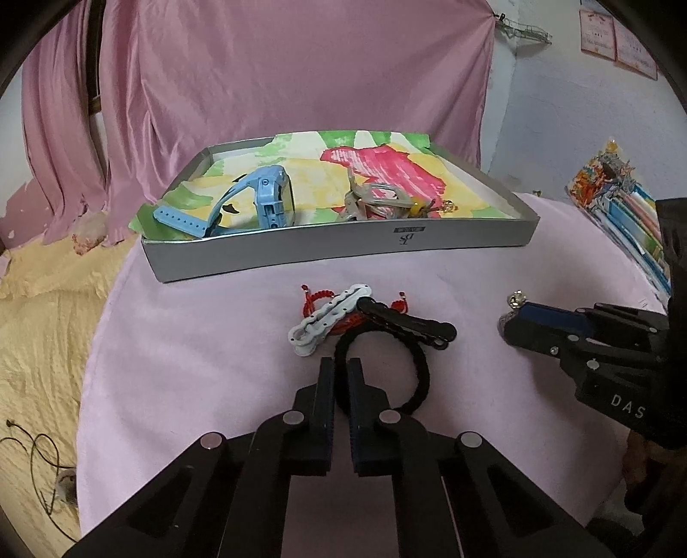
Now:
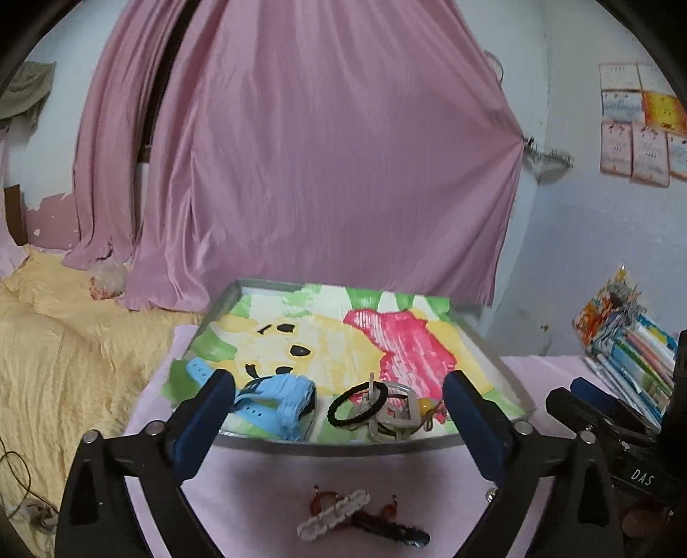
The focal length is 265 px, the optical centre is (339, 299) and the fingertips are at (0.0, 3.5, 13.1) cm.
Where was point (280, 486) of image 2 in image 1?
[265, 296]
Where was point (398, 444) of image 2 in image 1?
[394, 224]
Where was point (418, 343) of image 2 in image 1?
[402, 170]
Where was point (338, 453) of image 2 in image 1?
[328, 240]
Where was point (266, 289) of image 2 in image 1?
[237, 150]
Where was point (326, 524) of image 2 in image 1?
[323, 323]
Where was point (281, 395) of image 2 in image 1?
[256, 177]
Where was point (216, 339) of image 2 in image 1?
[190, 194]
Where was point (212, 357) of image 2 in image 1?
[187, 207]
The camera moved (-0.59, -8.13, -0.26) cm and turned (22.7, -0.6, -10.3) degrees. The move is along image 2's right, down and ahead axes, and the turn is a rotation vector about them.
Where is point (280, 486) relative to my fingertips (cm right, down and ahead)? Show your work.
Match in image 1: (265, 296)
Lens distortion: too large to triangulate
Depth ≈ 14.8 cm
Right of the camera ≈ -4.2 cm
Down from the camera ≈ 13.1 cm
From the fingertips = (right, down, depth) - fingertips = (-4.2, 13.1, 14.8) - (0.0, 3.5, 13.1) = (-4.2, 9.6, 1.7) cm
Is that point where the fingertips would close? no
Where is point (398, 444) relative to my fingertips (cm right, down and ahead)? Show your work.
Match in image 1: (394, 224)
Lens distortion: too large to triangulate
Depth ≈ 17.1 cm
Right of the camera ≈ 4.4 cm
Down from the camera ≈ 10.7 cm
From the fingertips = (right, down, depth) - fingertips = (4.4, 10.7, 17.1) - (0.0, 3.5, 13.1) = (4.4, 7.2, 4.0) cm
Is that point where the fingertips would close? no
